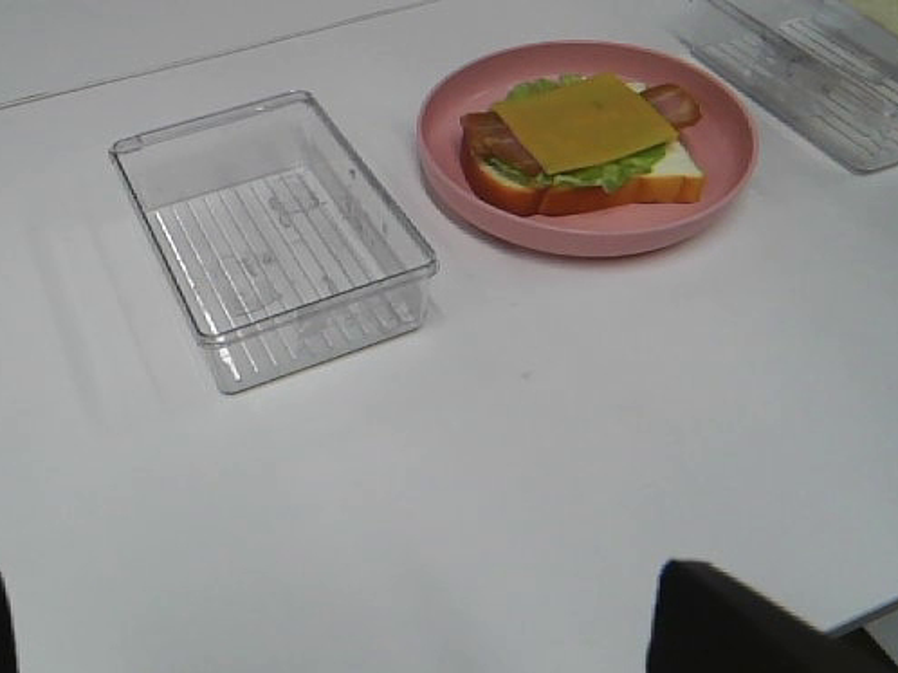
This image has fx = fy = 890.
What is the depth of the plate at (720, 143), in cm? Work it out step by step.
Actual span ≈ 20.4 cm
Opposite edges: (419, 149), (756, 149)
Apparent span = 756 - 419 = 337 px
Depth = focal length * actual span / apparent span = 890 * 20.4 / 337 = 53.9 cm
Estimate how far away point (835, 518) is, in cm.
40.8
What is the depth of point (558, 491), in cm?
42.4
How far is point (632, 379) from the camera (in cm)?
46.8
